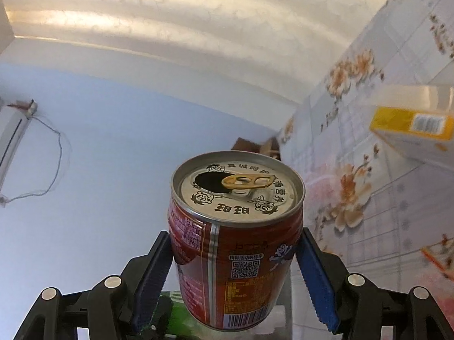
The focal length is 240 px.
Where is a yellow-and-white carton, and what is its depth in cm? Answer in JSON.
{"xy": [417, 132], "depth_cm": 14.3}
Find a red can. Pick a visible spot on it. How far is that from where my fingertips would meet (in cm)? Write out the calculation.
Where the fingertips would meet: at (240, 242), depth ≈ 12.9 cm
Red can: at (233, 251), depth ≈ 8.4 cm
Ahead = object depth − fingertip depth = 8.4 − 12.9 = -4.5 cm
Right of the fingertips ≈ -0.3 cm
Down from the fingertips ≈ -0.9 cm
Total distance = √(ahead² + right² + down²) = √((-4.5)² + (-0.3)² + (-0.9)²) = 4.6 cm
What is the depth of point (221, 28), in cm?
99.5
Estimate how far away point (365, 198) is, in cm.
28.2
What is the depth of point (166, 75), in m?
1.19
